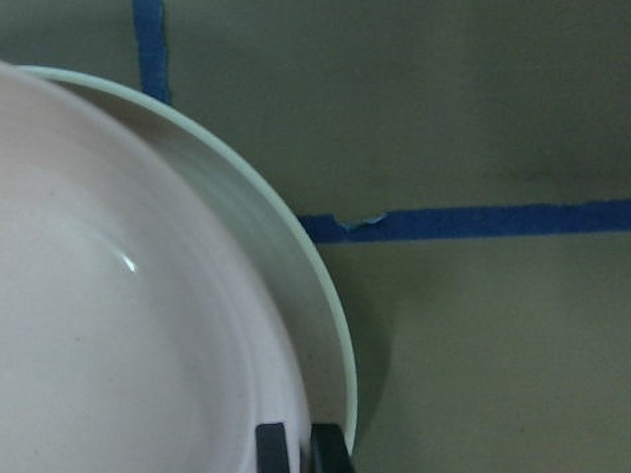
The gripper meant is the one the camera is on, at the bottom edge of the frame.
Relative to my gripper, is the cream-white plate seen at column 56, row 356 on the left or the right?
left
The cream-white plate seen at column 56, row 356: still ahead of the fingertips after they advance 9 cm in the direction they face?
no
